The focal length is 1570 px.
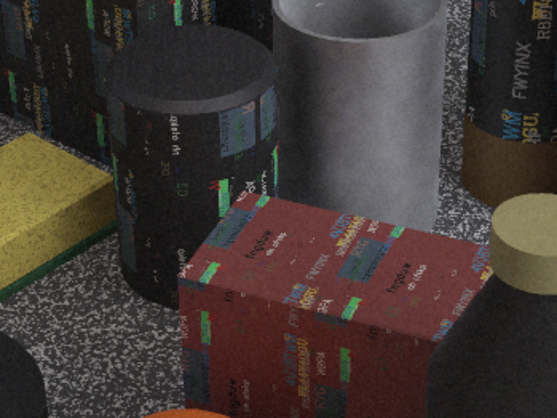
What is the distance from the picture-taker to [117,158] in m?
0.67

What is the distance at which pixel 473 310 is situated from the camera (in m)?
0.46

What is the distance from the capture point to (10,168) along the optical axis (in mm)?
741

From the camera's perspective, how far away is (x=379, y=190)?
715mm

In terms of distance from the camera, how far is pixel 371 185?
713mm
